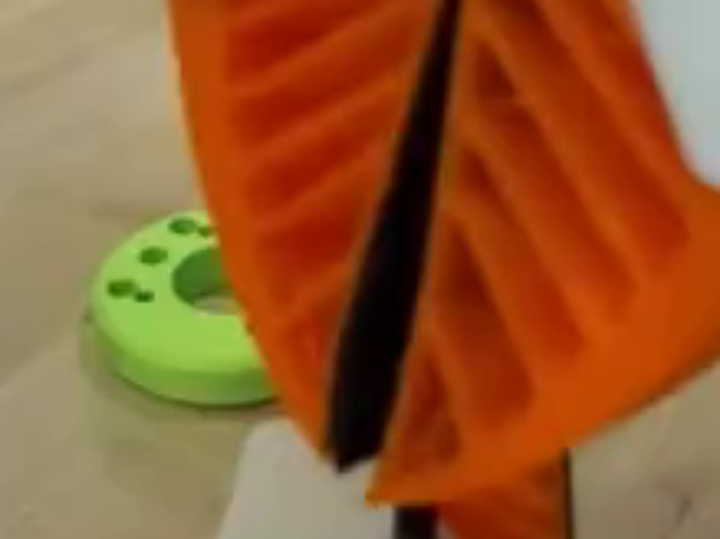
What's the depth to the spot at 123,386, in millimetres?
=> Approx. 410 millimetres.
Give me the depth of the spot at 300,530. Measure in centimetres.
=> Approx. 13.9 centimetres.
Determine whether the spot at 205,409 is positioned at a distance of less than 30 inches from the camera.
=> Yes.
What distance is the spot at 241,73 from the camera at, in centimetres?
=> Approx. 14.5 centimetres.
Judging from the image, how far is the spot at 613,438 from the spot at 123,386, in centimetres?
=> Approx. 16.2 centimetres.
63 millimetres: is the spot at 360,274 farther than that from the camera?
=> Yes.
